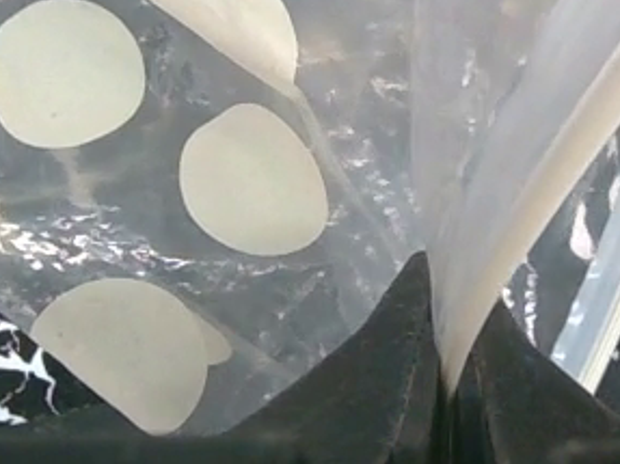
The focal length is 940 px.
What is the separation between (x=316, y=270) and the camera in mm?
314

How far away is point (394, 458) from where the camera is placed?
7.2 cm

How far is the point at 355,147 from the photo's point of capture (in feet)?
0.980

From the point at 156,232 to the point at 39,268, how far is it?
3.7cm

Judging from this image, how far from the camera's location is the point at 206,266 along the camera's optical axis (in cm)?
31.3

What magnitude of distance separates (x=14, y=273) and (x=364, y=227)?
10.9 cm

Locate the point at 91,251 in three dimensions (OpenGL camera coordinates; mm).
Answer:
(-67, -6, -309)

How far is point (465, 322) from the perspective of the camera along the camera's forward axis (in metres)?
0.112

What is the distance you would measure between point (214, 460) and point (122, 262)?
0.926ft

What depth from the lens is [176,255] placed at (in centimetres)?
31.1

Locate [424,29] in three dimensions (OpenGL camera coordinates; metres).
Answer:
(0.036, 0.063, -0.284)

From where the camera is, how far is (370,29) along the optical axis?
11.24 inches

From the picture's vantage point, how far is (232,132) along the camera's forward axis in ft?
0.972

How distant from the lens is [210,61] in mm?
287

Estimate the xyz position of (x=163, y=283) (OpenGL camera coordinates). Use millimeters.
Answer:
(-46, -16, -315)

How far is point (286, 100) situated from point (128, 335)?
0.094m
